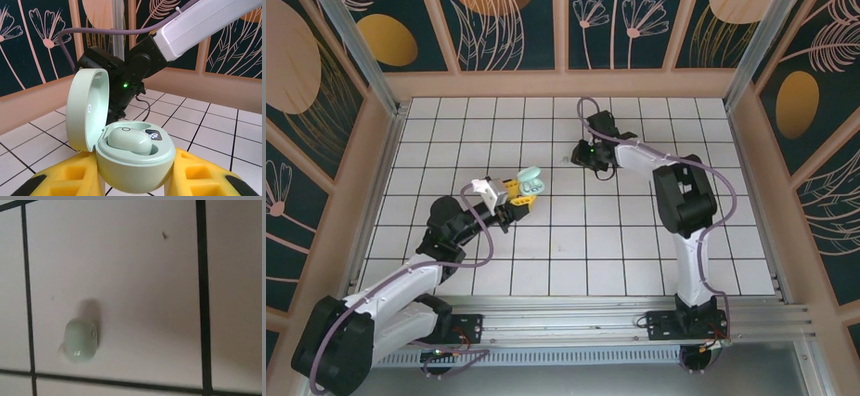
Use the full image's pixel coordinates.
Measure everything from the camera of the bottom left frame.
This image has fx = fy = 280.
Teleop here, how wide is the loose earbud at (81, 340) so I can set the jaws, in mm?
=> 17 millimetres
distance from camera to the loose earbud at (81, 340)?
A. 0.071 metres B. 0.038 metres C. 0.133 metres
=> C
